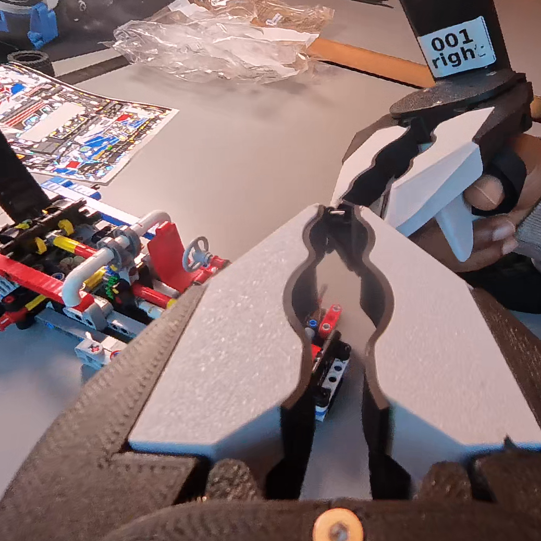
the spot at pixel x=81, y=316 to the desk located at x=247, y=160 straight line: 23.3 cm.
the spot at pixel x=157, y=13 to the sticker sheet located at x=58, y=122 straight line: 24.9 cm.
the spot at pixel x=98, y=259 to the spot at pixel x=365, y=139 straight line: 15.8 cm.
the spot at pixel x=238, y=107 to the spot at pixel x=340, y=69 straight line: 21.5 cm.
lens-to-spot at pixel x=238, y=107 distance: 52.2 cm.
